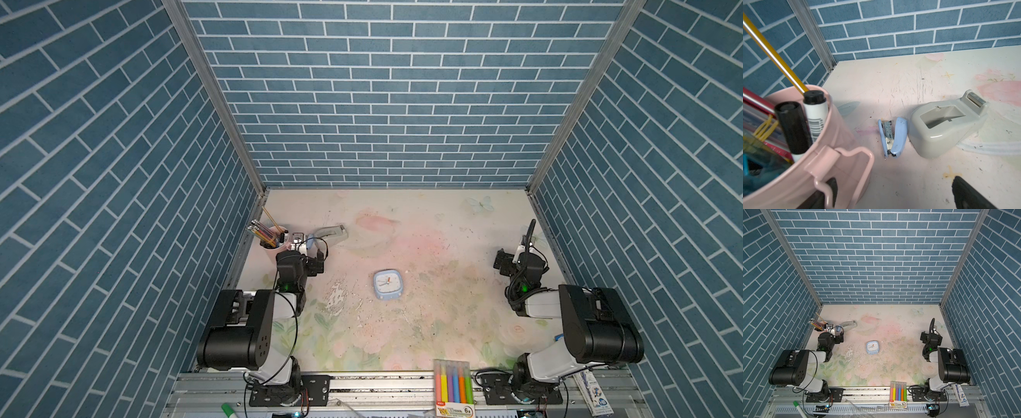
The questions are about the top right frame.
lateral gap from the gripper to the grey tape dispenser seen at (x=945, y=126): 6.3 cm to the right
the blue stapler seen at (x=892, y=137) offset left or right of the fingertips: 0.4 cm to the left
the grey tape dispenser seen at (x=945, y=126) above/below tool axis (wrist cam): 0.7 cm up
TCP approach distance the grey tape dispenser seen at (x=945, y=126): 6.0 cm
